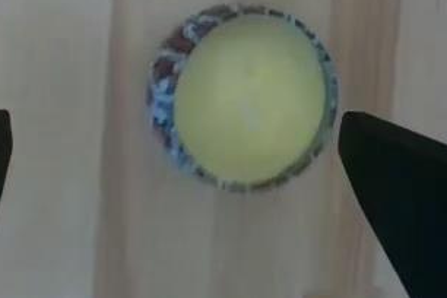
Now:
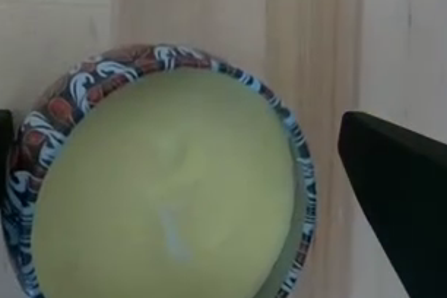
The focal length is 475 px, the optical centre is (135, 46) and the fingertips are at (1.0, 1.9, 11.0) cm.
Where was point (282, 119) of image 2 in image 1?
[321, 57]
